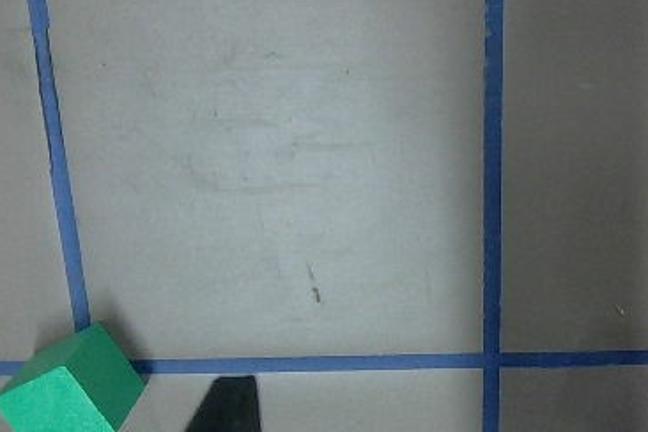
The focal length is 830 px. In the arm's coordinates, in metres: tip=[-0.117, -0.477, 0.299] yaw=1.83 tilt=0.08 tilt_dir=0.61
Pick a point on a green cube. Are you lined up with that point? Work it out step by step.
Green cube: at (73, 393)
Spot straight below the gripper: (466, 109)
Offset right in the image ~ -0.213 m
Offset up in the image ~ -0.141 m
Image right, in the arm's axes = (cos(yaw), sin(yaw)) = (cos(1.83), sin(1.83)) = (-0.256, 0.967)
Image up, in the arm's axes = (-sin(yaw), cos(yaw)) = (-0.967, -0.256)
Move = offset right * image right + offset up * image up = -0.213 * (-0.256, 0.967) + (-0.141) * (-0.967, -0.256) = (0.191, -0.170) m
Target = tip + move = (-0.117, -0.477) + (0.191, -0.170) = (0.074, -0.647) m
Distance to move = sqrt(0.191**2 + (-0.170)**2) = 0.256 m
Lined up (within 0.02 m)? 0.256 >= 0.02, so no
